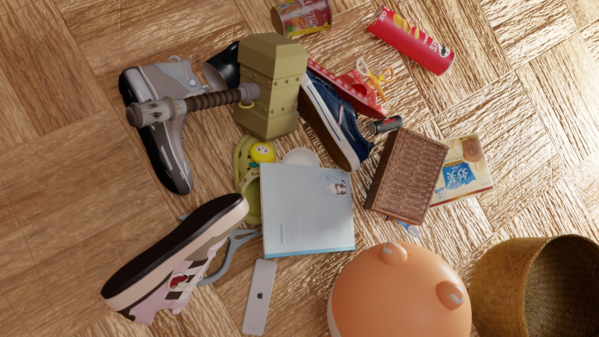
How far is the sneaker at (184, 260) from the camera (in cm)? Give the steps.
Edges: (111, 308), (247, 202)
Physical size across the view ~ 30.7 cm
Apparent size = sqrt((247 - 111)**2 + (308 - 202)**2) = 172 px
Focal length ~ 430 px
Depth = focal length * physical size / apparent size = 430 * 30.7 / 172 = 76.8 cm
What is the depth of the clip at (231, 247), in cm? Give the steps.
Edges: (197, 286), (259, 229)
Physical size across the view ~ 16.2 cm
Apparent size = sqrt((259 - 197)**2 + (286 - 229)**2) = 84 px
Depth = focal length * physical size / apparent size = 430 * 16.2 / 84 = 82.9 cm
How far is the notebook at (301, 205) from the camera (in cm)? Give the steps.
Edges: (260, 209), (352, 209)
Physical size across the view ~ 18.6 cm
Apparent size = 352 - 260 = 92 px
Depth = focal length * physical size / apparent size = 430 * 18.6 / 92 = 86.9 cm
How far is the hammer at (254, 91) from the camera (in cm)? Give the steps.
Edges: (126, 107), (297, 124)
Physical size across the view ~ 30.1 cm
Apparent size = sqrt((297 - 126)**2 + (124 - 107)**2) = 172 px
Depth = focal length * physical size / apparent size = 430 * 30.1 / 172 = 75.2 cm
